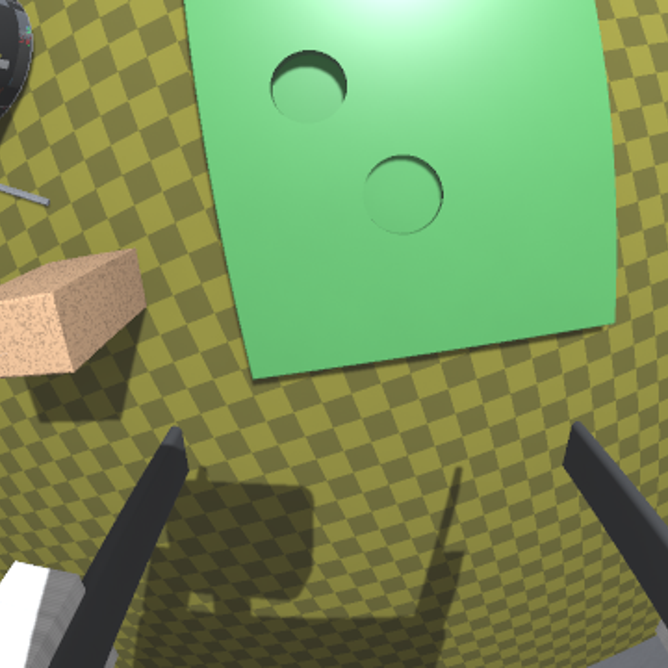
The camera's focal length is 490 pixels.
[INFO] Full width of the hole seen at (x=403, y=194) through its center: 3 cm
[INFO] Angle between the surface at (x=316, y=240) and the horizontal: 0 deg
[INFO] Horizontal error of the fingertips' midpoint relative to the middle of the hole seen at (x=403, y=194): 6 cm
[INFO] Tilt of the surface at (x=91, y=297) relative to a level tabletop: 90 deg
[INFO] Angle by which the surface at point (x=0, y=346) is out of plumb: 90 deg
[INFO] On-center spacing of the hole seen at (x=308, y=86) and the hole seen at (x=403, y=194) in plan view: 5 cm
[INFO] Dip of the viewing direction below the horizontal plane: 70 deg
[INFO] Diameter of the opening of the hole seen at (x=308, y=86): 3 cm
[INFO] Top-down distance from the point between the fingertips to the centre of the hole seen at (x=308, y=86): 10 cm
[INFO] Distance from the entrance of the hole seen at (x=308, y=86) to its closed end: 1 cm
